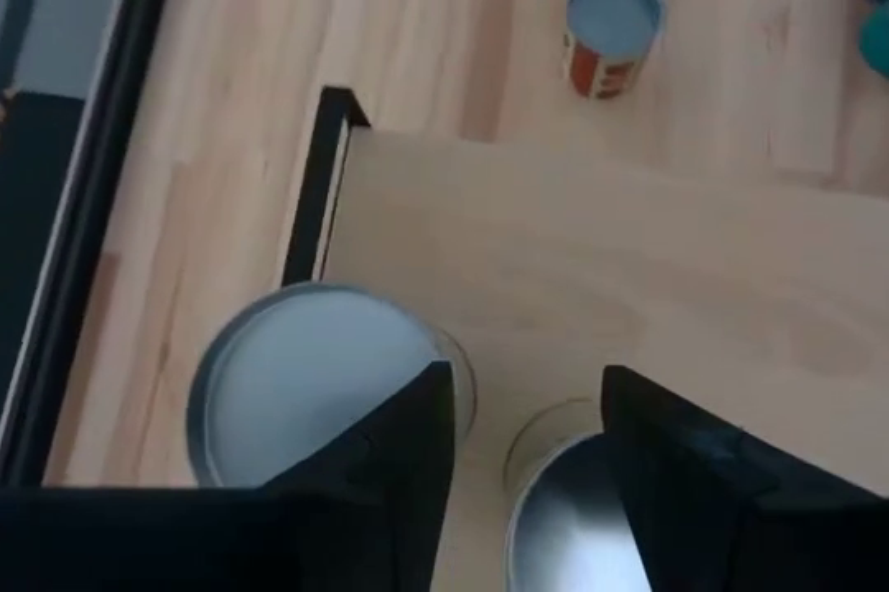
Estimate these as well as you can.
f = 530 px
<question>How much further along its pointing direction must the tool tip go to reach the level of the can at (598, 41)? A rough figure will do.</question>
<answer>Along the tool axis, the can at (598, 41) sits beyond the tool tip by 11 in.</answer>
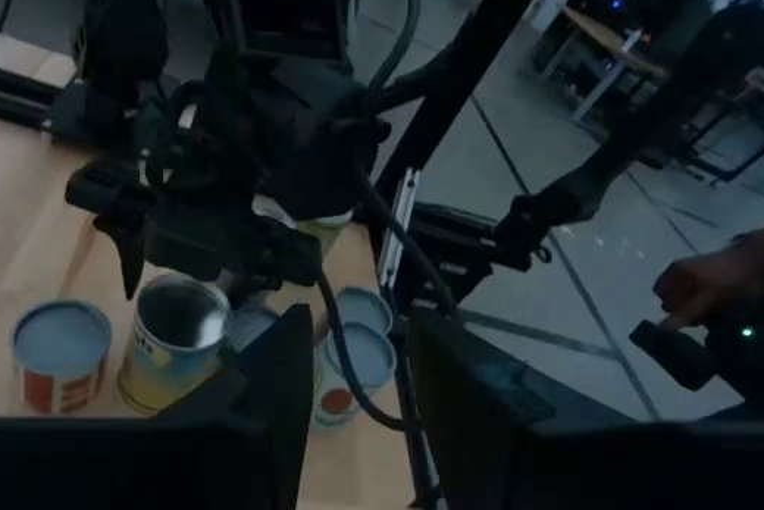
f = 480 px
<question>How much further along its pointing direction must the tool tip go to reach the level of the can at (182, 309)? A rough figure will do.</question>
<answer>Along the tool axis, the can at (182, 309) sits beyond the tool tip by 8 in.</answer>
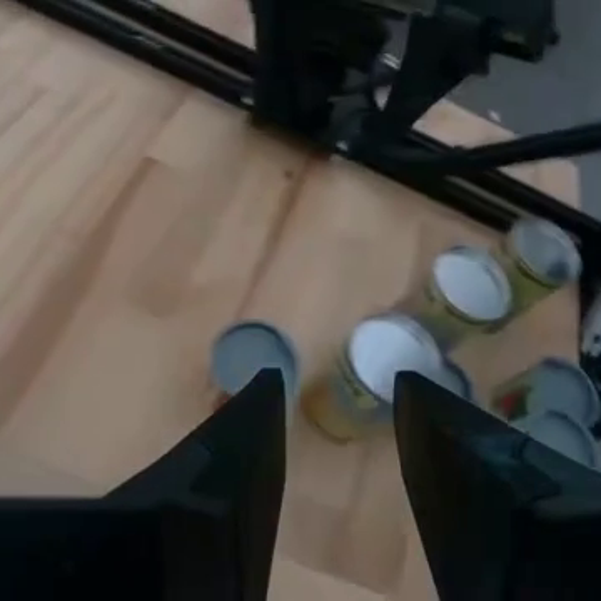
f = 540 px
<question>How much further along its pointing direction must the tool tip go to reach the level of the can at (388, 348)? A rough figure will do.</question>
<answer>Along the tool axis, the can at (388, 348) sits beyond the tool tip by 9 in.</answer>
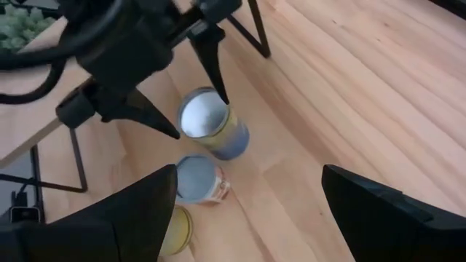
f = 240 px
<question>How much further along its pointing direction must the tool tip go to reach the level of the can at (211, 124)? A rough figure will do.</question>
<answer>Along the tool axis, the can at (211, 124) sits beyond the tool tip by 7 in.</answer>
